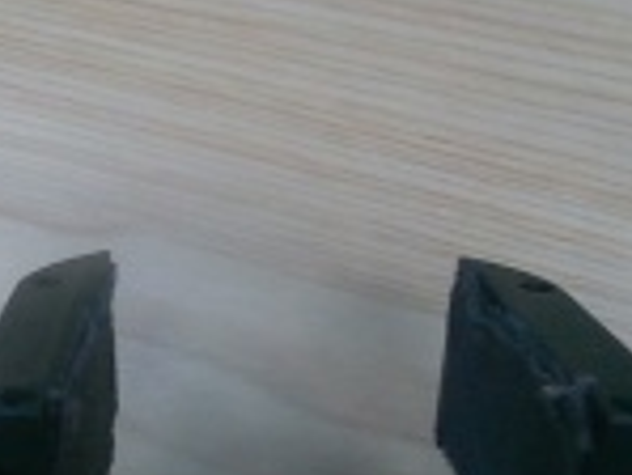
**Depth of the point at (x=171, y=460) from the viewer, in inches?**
About 4.7 in

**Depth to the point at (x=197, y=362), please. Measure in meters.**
About 0.126 m

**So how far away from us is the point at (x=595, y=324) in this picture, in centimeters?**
About 8.7 cm

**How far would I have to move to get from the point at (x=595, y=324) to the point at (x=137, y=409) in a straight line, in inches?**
About 2.4 in

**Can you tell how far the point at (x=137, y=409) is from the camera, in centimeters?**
About 12.2 cm

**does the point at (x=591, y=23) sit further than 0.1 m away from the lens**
Yes

